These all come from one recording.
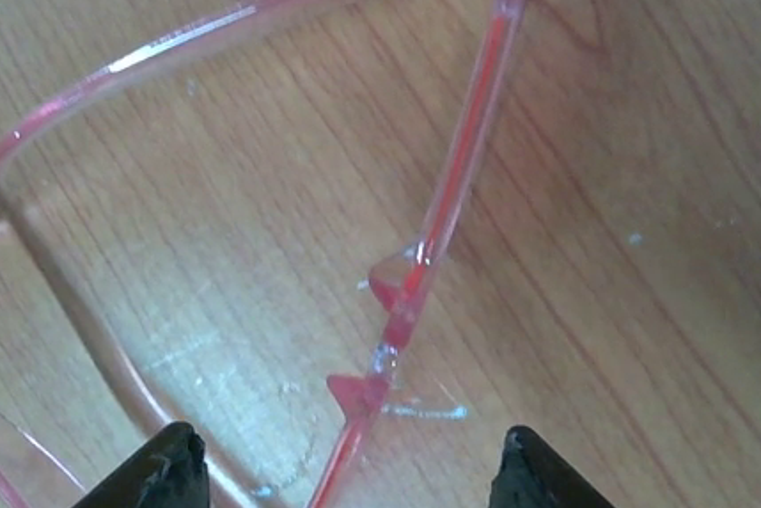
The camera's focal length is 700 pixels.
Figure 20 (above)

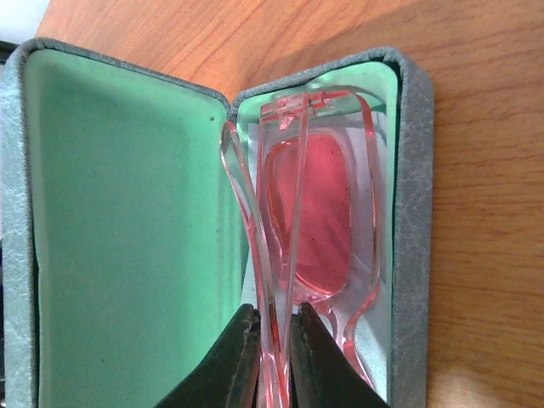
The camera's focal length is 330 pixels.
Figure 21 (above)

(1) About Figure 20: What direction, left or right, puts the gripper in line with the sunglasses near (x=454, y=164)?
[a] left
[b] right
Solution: [b] right
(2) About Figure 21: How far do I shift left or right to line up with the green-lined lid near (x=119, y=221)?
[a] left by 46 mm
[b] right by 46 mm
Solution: [a] left by 46 mm
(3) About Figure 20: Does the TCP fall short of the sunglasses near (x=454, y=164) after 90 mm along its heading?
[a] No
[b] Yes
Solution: [a] No
